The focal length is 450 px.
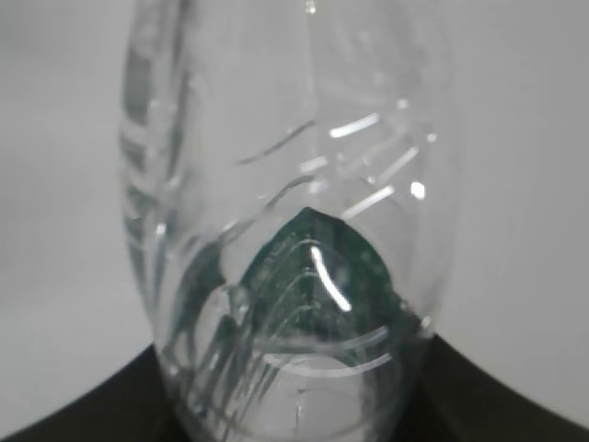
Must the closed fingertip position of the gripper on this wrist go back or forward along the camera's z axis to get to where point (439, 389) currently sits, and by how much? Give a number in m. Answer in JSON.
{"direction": "back", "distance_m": 0.050}

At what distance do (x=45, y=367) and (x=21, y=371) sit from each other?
18 millimetres

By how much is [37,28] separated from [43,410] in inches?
9.35

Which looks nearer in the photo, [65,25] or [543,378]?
[65,25]

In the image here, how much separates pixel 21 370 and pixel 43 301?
0.042 m

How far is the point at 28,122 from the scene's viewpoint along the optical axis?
0.251 metres

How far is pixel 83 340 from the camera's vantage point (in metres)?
0.322

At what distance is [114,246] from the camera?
0.334 m

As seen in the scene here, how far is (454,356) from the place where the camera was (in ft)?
0.265

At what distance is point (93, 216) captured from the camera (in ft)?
1.010

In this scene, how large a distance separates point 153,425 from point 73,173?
25.8cm

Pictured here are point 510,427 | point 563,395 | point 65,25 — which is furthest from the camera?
point 563,395

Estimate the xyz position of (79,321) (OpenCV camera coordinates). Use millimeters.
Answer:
(-150, 81, 315)

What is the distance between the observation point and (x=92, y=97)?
288mm

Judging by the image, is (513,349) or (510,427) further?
(513,349)

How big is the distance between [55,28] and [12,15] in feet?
0.086

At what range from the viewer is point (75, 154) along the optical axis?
0.930ft

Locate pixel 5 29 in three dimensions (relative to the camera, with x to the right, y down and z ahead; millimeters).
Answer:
(-148, -89, 230)

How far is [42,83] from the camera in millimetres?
255

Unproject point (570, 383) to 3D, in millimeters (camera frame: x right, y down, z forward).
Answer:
(227, 149, 377)

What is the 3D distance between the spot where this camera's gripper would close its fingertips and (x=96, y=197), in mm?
230

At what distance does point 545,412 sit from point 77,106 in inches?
11.31

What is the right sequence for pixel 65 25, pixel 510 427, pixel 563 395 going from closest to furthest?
1. pixel 510 427
2. pixel 65 25
3. pixel 563 395

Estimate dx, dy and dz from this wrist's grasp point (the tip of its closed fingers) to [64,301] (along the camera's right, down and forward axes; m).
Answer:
(-0.151, 0.038, 0.178)

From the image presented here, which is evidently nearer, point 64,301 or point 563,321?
point 64,301

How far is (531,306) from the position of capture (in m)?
0.380

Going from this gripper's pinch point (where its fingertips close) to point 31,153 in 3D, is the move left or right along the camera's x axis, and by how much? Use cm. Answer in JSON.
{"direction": "left", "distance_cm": 14.8}
